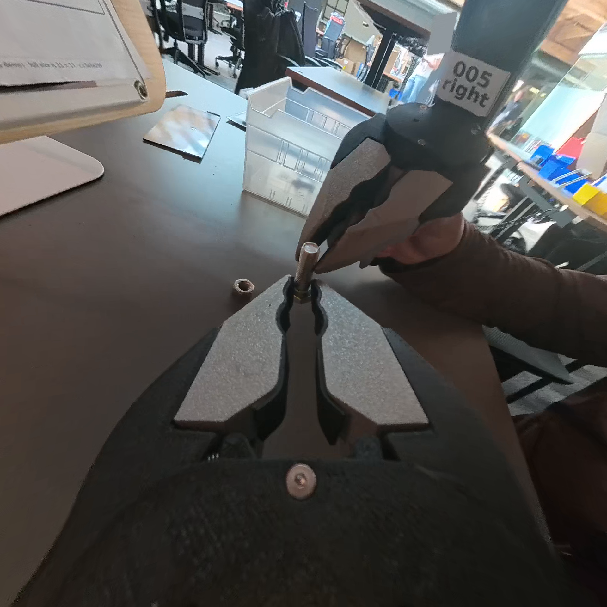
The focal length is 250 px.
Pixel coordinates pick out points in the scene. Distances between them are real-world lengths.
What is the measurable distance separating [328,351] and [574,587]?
34.2 centimetres

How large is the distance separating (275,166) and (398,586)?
34.2 centimetres

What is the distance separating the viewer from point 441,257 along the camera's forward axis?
258 mm

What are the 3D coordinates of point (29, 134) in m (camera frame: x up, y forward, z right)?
(0.100, 0.151, -0.162)

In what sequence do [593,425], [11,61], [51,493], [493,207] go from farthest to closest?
[493,207]
[593,425]
[11,61]
[51,493]

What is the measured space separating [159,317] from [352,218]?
154 millimetres

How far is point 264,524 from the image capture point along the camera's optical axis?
1.75 inches

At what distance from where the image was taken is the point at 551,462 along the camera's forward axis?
279mm

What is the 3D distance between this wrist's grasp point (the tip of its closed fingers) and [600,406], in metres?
0.370

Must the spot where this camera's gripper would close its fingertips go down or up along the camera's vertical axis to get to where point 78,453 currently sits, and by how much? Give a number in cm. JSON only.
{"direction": "down", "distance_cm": 8.9}

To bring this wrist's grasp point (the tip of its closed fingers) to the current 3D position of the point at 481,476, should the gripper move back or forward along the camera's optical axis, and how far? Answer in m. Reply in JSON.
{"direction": "back", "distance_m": 0.098}

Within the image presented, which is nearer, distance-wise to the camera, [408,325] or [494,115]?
[494,115]

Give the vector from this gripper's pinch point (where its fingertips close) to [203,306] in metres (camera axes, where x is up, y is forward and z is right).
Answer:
(-0.018, 0.050, -0.079)

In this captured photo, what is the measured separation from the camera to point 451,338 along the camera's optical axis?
0.923 feet

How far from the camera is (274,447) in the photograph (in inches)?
6.11

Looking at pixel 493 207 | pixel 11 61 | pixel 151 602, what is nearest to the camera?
pixel 151 602

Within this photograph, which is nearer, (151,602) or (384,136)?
(151,602)

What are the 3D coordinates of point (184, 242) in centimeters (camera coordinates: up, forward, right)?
(5.8, 24.1, -11.2)

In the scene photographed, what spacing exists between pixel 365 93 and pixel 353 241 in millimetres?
2225

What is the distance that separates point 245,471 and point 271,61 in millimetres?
2166

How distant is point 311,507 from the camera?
4.7 cm

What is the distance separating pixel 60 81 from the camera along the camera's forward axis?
0.528ft

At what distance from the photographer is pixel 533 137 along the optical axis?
4413mm

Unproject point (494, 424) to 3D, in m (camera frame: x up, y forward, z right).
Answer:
(-0.106, 0.223, 0.168)

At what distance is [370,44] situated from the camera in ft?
14.266

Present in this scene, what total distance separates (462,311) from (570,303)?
0.365ft

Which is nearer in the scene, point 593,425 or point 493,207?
point 593,425
